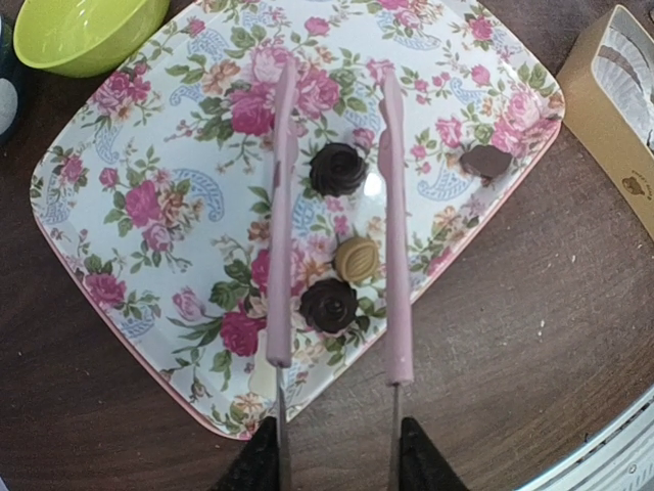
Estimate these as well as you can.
Distance (the green bowl seen at x=87, y=31, pixel x=121, y=139): 10.2cm
nearer of pixel x=547, y=368 and pixel x=103, y=152: pixel x=103, y=152
camera depth of the floral tray seen at x=133, y=205: 17.2cm
camera-to-green bowl seen at x=87, y=31 distance: 16.5cm
closer to camera (pixel x=90, y=277 vs pixel x=376, y=473): pixel x=90, y=277
